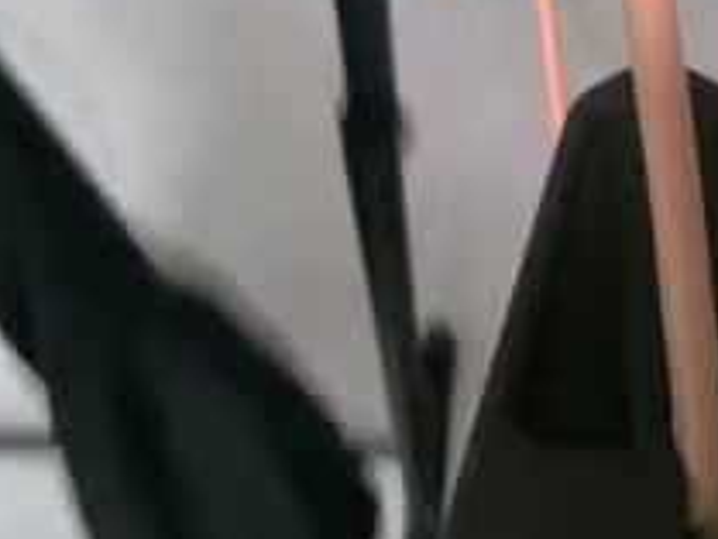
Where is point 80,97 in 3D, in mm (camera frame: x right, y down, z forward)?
(-313, -200, 1342)

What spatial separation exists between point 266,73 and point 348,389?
1.319ft

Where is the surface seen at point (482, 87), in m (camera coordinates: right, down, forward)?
(0.147, -0.215, 1.313)

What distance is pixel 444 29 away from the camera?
1.35 meters

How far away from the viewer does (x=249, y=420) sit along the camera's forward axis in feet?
1.19

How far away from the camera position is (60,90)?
1.35 m

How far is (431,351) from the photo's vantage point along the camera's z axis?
1153 mm

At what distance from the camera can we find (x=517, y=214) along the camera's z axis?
123.8 cm

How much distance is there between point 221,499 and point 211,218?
0.89 metres

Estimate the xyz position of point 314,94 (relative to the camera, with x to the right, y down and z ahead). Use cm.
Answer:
(-4.9, -20.6, 132.5)

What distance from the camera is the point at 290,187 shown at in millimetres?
1273

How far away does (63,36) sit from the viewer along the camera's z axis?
1.38 meters

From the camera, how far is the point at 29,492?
3.776 ft

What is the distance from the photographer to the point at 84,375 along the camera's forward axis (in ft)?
1.09
